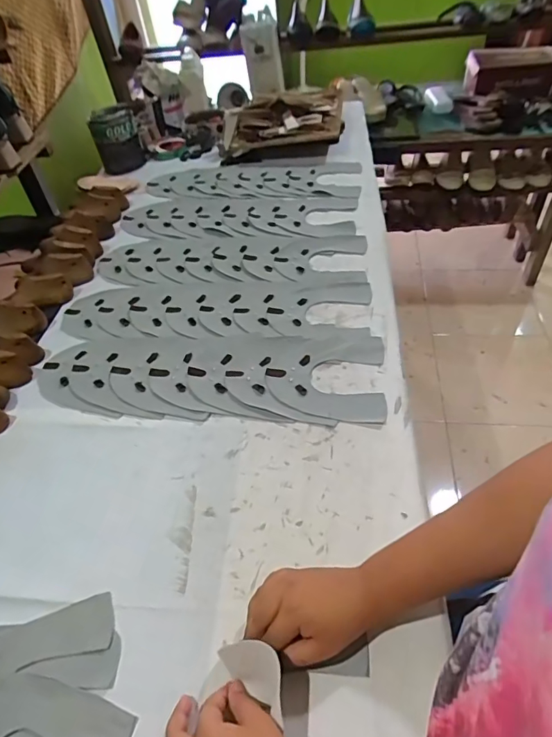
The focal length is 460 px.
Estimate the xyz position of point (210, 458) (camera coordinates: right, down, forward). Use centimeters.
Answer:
(-8.3, 11.3, 58.0)

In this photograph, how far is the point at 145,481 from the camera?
1.867ft

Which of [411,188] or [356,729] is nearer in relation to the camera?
[356,729]

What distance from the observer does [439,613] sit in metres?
0.431

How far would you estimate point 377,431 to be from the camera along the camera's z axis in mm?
578

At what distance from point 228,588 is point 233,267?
55.8 cm

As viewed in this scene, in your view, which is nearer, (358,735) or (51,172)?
(358,735)

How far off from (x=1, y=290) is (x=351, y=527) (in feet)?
3.389

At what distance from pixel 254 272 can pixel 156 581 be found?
1.753 feet

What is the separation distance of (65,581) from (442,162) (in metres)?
1.838

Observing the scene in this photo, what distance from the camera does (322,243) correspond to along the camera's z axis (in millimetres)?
864

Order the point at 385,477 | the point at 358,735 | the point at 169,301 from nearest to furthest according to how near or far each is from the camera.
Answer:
the point at 358,735, the point at 385,477, the point at 169,301

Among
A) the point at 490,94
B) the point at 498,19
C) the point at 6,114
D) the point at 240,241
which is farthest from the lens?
the point at 490,94

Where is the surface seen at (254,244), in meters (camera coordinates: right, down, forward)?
(-0.042, -0.240, 0.892)

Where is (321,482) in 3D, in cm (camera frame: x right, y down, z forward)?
(5.3, 13.4, 54.0)

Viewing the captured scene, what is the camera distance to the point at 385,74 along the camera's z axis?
5.967ft

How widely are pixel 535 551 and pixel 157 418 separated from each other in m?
0.502

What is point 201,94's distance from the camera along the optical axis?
4.338 feet

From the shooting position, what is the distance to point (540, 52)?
1.436 m

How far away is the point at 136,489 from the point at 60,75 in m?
1.930

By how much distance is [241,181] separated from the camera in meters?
1.073

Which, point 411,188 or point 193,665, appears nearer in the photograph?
point 193,665

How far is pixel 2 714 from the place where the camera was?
0.410 m
